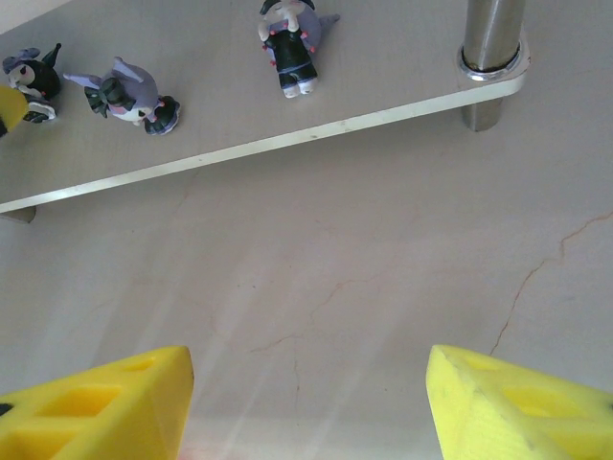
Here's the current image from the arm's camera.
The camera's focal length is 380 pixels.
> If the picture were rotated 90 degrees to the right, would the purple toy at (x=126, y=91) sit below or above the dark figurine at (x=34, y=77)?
Below
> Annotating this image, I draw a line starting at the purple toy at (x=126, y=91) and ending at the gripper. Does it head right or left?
Right
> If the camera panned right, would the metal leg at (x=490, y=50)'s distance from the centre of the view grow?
No
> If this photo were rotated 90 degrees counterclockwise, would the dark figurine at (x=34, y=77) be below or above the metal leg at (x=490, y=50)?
Below
